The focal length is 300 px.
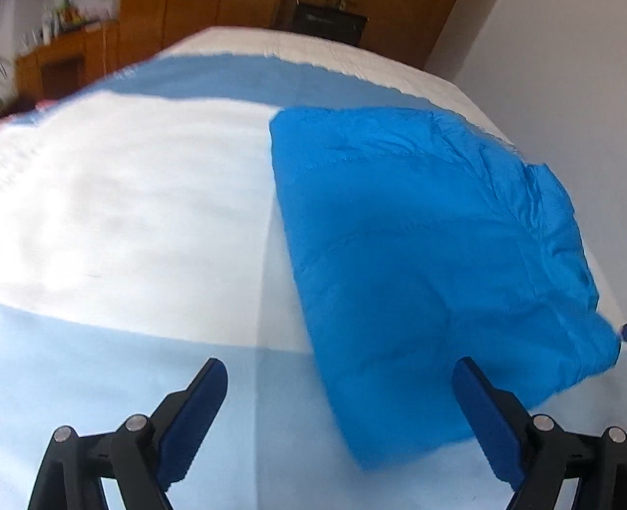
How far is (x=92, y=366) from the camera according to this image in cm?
14.2

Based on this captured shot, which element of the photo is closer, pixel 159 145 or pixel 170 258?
pixel 170 258

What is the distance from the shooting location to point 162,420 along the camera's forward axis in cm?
6.8

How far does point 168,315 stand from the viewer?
0.587 ft

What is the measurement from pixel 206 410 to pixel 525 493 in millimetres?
96

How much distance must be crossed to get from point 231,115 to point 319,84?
0.772ft

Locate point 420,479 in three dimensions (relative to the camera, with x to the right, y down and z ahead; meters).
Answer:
(0.064, 0.138, 0.139)

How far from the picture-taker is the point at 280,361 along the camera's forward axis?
176 mm

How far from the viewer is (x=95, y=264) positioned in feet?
0.613

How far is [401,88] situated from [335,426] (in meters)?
0.753

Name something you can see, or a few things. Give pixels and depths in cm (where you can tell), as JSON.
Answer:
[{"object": "bright blue padded jacket", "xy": [426, 265]}, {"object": "bed", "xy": [96, 216], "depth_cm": 21.4}]

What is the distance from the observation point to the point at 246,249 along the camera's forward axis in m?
0.226

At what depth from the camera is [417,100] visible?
626mm

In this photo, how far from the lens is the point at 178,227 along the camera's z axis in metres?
0.225

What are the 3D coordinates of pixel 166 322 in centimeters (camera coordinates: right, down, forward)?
(-9.6, 4.1, 17.5)

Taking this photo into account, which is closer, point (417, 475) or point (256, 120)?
point (417, 475)

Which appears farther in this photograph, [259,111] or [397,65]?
[397,65]

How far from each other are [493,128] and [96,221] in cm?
94.3
